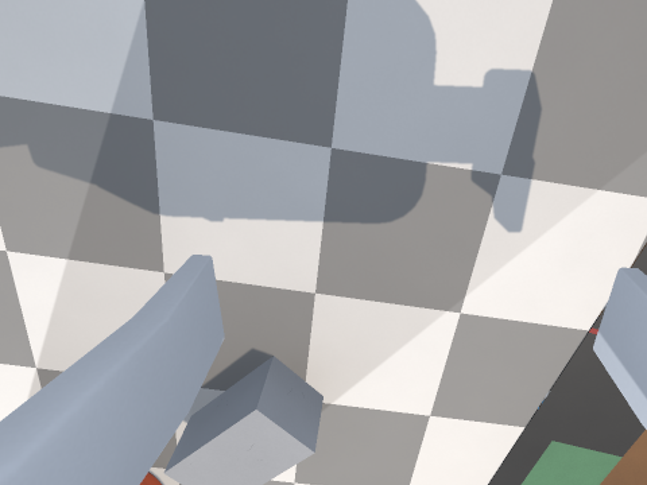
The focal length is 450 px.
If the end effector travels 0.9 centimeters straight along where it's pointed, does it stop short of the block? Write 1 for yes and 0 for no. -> 1
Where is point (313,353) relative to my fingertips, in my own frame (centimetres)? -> It needs 3.3 centimeters left, 5.7 centimeters down and 5.0 centimeters forward.
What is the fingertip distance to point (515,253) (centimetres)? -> It measures 6.4 centimeters.
